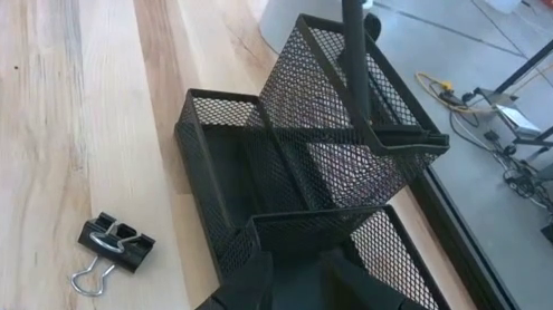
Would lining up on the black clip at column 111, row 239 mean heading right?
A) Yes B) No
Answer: B)
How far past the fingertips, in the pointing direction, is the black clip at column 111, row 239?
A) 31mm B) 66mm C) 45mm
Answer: B)
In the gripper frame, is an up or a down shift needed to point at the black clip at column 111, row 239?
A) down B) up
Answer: A)
